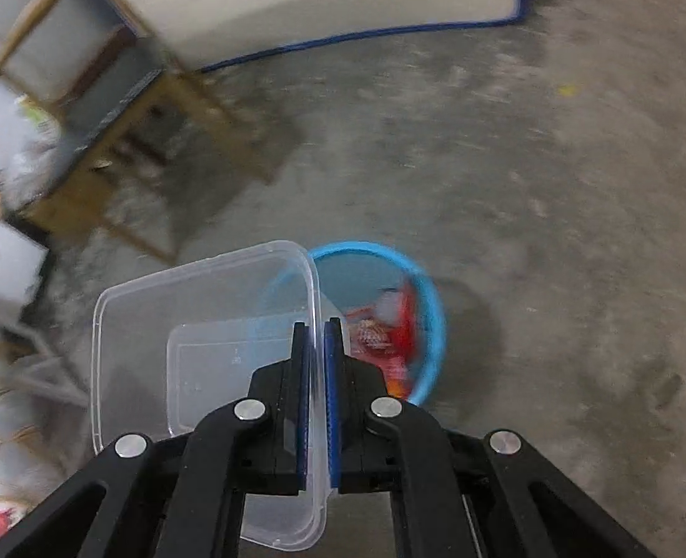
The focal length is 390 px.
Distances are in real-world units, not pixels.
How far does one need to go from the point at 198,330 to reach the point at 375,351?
1.153ft

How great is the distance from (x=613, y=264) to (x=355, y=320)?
42.8 centimetres

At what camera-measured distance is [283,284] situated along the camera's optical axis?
15.5 centimetres

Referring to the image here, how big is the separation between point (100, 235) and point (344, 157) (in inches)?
39.07

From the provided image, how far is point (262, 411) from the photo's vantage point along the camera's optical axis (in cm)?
8.0

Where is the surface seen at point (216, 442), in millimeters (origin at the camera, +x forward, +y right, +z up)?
(69, -24, -33)

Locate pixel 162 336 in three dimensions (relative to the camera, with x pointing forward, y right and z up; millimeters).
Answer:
(198, -101, -34)

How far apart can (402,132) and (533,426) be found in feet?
2.084

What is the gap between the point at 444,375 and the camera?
22.82 inches

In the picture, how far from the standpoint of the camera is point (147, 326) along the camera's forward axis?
0.195 meters

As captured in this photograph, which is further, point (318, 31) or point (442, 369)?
point (318, 31)

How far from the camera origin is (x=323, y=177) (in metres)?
0.840

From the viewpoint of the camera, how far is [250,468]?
0.230ft

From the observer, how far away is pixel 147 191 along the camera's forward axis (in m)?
1.170

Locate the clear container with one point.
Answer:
(205, 360)

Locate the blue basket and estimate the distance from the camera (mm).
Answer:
[427, 309], 410 mm

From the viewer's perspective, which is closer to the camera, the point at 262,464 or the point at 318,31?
the point at 262,464

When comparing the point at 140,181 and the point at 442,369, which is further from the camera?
the point at 140,181

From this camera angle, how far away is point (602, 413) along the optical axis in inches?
17.65
